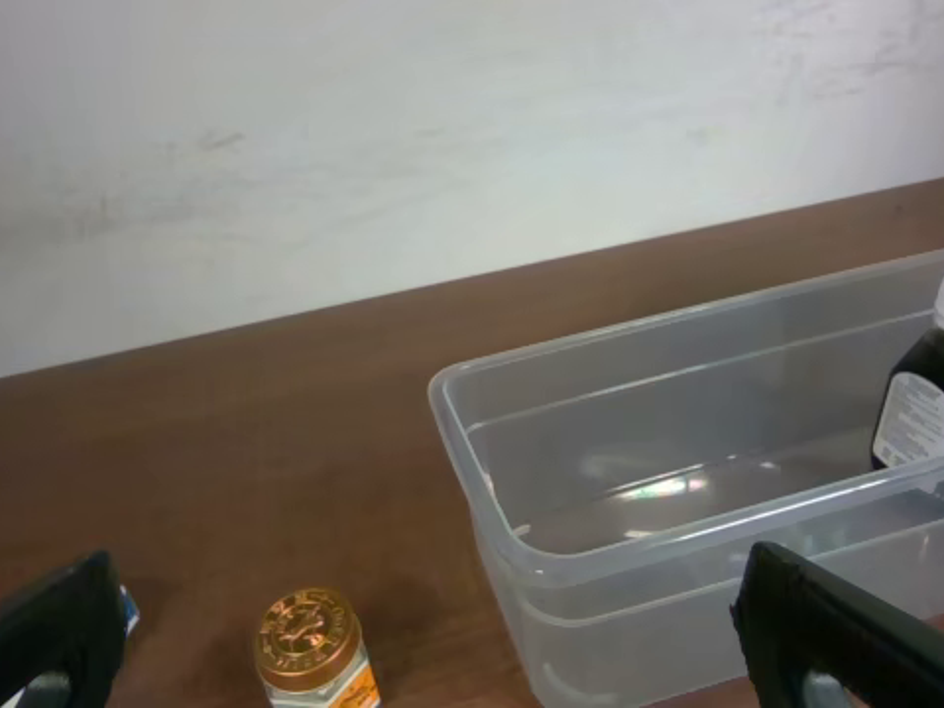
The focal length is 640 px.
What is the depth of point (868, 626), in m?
0.07
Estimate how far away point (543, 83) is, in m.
0.58
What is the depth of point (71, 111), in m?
0.51
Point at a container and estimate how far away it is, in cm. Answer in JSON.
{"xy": [659, 435], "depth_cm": 33.9}
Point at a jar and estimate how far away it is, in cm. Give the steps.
Position in the image: (313, 669)
Edge pixels: (259, 669), (363, 641)
Apparent size = sqrt((363 - 259)^2 + (669 - 641)^2) = 108 px
Actual size: about 3.9 cm
Distance from the camera = focal length * actual size / apparent size = 640 * 3.9 / 108 = 23.1 cm
